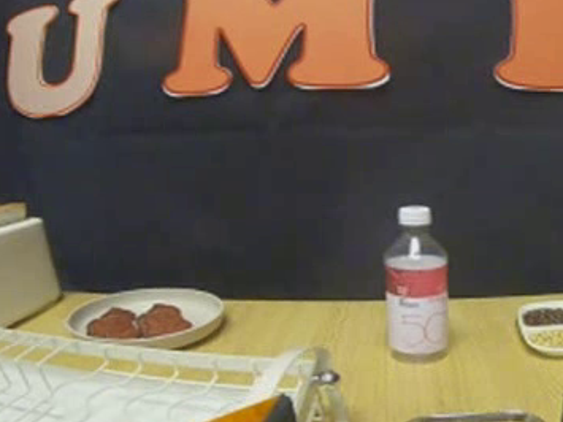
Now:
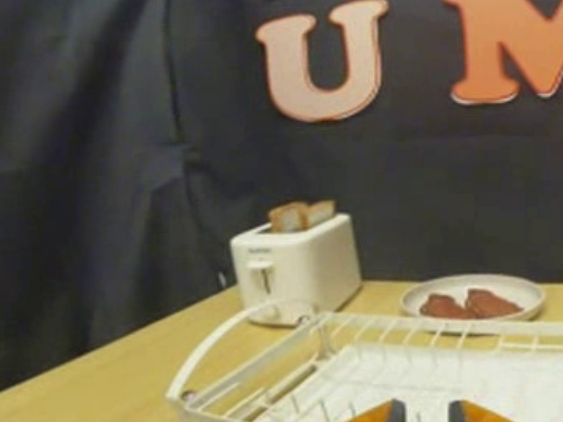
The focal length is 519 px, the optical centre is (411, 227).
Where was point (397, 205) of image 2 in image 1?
[112, 209]
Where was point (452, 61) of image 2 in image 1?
[170, 50]
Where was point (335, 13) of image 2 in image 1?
[75, 2]
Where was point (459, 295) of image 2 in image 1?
[140, 311]
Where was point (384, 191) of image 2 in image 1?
[100, 193]
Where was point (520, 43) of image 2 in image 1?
[240, 29]
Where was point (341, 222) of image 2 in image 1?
[28, 226]
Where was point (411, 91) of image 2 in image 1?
[131, 83]
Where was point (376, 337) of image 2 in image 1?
[28, 351]
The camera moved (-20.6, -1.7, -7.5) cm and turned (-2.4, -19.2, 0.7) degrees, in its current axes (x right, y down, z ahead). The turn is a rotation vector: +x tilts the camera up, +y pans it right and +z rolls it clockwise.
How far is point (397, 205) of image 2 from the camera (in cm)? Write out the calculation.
Same point in image 1: (112, 209)
Lens distortion: too large to triangulate
Depth ≈ 96.2 cm
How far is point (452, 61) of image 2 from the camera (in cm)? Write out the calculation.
Same point in image 1: (170, 50)
Lens distortion: too large to triangulate
Depth ≈ 88.3 cm
